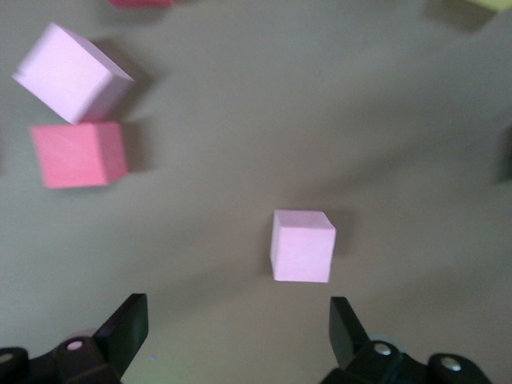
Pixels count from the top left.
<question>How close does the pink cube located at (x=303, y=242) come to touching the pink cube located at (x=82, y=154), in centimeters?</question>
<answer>17.2</answer>
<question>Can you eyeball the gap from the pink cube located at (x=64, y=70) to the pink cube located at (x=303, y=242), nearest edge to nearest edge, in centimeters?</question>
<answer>20.6</answer>
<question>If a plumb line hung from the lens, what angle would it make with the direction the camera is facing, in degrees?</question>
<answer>14</answer>
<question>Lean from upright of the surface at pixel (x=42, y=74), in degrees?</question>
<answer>88</answer>
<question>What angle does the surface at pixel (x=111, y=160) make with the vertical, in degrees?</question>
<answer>1</answer>
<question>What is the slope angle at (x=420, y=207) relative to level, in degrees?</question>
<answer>0</answer>
